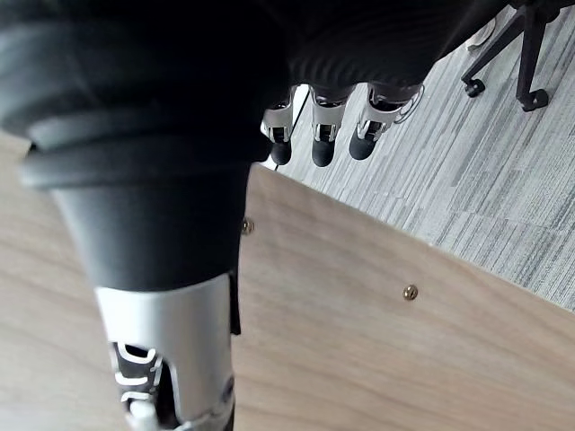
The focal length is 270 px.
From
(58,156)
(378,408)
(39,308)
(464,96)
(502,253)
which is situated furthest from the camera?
(464,96)

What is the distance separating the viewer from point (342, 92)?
127 millimetres

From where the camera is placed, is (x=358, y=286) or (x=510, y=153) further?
(x=510, y=153)

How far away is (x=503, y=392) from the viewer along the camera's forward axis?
0.715 ft

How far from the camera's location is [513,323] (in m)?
0.21

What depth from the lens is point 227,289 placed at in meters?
0.07

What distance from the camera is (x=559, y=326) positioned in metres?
0.23

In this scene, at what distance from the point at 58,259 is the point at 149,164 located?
147 mm

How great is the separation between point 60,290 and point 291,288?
0.444 ft

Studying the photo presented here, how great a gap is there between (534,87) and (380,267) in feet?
3.60

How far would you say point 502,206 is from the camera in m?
0.81

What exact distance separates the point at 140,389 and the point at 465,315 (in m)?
0.23

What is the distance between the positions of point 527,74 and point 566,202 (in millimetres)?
423

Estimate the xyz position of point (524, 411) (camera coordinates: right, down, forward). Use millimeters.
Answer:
(209, 159, 224)

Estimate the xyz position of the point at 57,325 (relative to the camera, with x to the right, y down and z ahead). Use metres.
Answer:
(-0.127, 0.056, 0.152)

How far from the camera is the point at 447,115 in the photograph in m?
1.15

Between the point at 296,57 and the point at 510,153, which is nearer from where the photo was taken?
the point at 296,57

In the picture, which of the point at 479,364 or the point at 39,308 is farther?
the point at 479,364

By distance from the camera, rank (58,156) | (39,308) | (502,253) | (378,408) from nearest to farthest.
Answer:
(58,156)
(39,308)
(378,408)
(502,253)

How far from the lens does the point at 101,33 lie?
0.141ft

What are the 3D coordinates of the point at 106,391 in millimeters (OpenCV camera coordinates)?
(-102, 98, 158)

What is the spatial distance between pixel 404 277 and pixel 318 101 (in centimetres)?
13.5

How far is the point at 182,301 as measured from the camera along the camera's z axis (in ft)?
0.20
